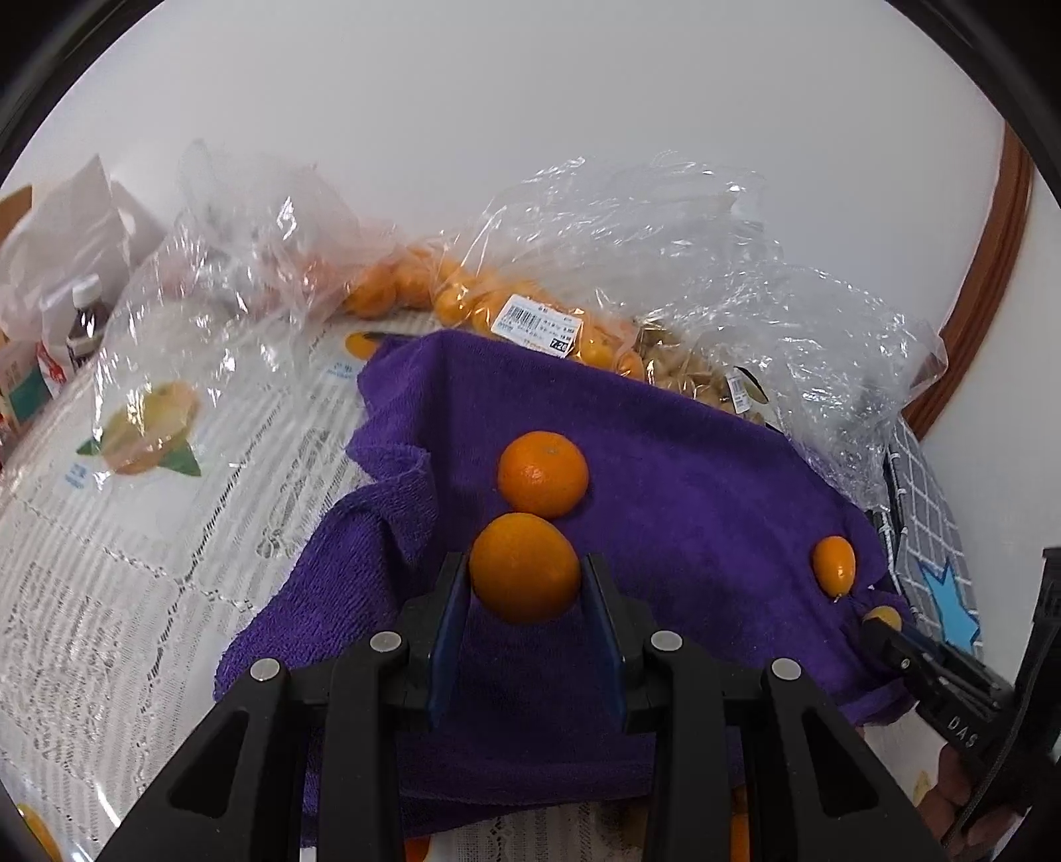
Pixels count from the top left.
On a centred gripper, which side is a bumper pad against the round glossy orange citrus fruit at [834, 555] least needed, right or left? Left
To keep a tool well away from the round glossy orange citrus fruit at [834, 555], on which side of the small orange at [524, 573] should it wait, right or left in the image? Left
